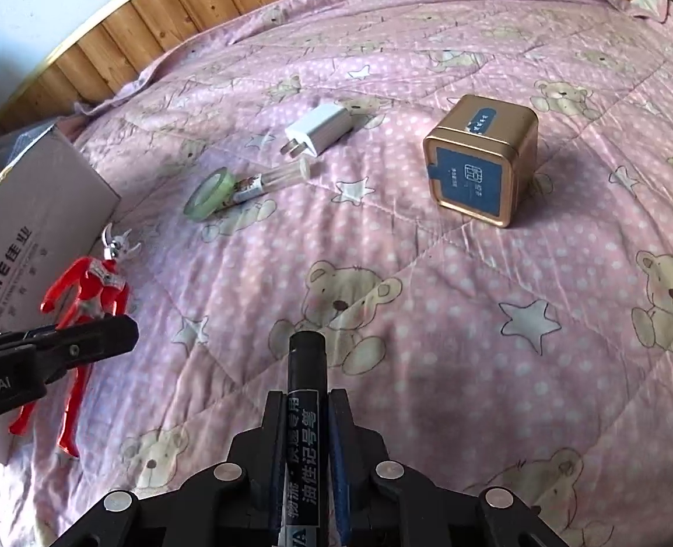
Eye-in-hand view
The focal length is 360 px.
From the camera's point of view, is the box at (14,248) or the black marker at (305,446) farther away? the box
What distance separates the spot at pixel (183,288) from the camera? A rough figure will do. 22 centimetres
Find the distance between the black marker at (305,446) and the spot at pixel (78,83). A rough figure will do. 94 centimetres
between the spot at pixel (567,258) and the spot at pixel (317,396) which is further from camera the spot at pixel (567,258)
Could you figure out which of the spot at pixel (11,281) and the spot at pixel (90,60) is farther away? the spot at pixel (90,60)
Depth check: which is nearer the camera, the spot at pixel (78,83) or the spot at pixel (90,421)? the spot at pixel (90,421)
